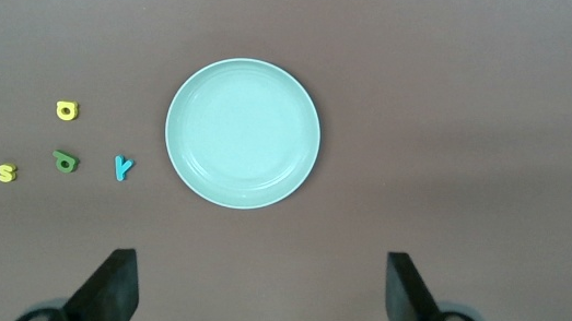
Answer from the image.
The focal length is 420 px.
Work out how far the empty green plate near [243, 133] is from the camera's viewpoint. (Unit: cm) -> Approx. 56.5 cm
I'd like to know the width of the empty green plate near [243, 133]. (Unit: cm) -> Approx. 20.0 cm
